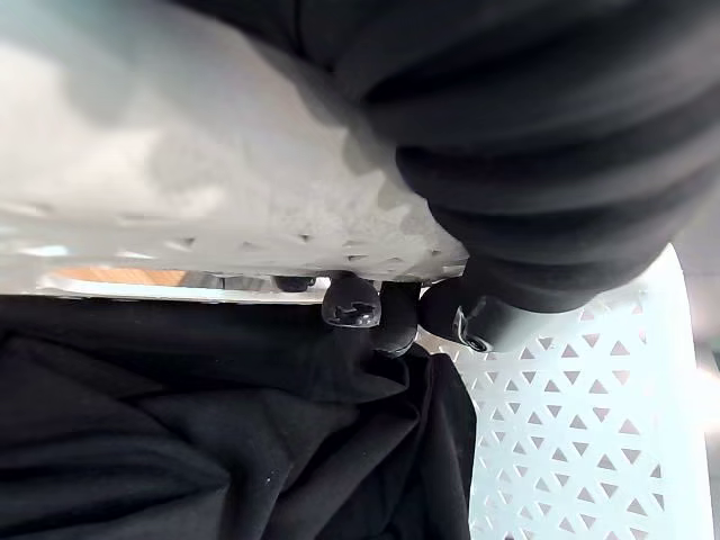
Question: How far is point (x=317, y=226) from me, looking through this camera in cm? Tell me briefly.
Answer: Somewhere near 7.7 cm.

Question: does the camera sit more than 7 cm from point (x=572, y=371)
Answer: yes

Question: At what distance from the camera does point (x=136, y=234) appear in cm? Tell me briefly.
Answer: Somewhere near 6.6 cm.

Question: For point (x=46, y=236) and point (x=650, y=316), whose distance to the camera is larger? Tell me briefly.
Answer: Looks like point (x=650, y=316).

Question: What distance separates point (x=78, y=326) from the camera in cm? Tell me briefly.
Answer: Estimated at 9.8 cm.

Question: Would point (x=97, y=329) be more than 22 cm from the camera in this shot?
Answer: no

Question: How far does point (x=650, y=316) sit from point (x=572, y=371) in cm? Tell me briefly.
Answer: Roughly 3.9 cm.

